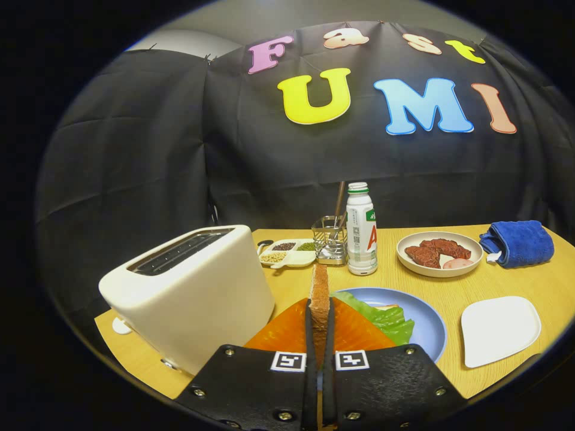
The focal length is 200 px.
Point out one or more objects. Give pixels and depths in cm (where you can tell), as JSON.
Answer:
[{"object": "white toaster", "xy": [194, 287], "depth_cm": 14.6}, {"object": "rolled blue towel", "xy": [517, 243]}, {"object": "bottle", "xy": [360, 230], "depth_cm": 35.1}, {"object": "table", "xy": [553, 282]}, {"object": "wire holder", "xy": [329, 240]}, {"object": "small seed dish", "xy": [287, 252], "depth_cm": 51.2}]

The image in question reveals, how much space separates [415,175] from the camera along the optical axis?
0.573 metres

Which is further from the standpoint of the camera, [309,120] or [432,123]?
[309,120]

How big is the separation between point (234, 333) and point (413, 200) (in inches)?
27.38

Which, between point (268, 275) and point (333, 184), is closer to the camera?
point (268, 275)

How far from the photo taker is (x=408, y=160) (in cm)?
57.1

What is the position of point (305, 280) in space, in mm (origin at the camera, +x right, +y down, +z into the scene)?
(35, 157, 393)

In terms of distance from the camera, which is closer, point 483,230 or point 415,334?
point 415,334

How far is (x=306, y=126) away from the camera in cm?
69.6

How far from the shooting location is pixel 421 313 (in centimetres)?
19.1

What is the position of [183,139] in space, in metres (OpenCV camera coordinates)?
(-0.527, -0.426, 0.798)

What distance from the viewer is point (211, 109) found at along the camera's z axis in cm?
83.8

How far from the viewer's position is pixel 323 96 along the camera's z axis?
2.113ft

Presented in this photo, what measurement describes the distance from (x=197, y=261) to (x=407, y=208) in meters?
0.685

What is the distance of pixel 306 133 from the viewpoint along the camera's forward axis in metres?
0.701

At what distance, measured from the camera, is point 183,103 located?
745 millimetres

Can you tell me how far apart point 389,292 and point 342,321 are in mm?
203

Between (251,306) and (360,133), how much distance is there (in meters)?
0.693
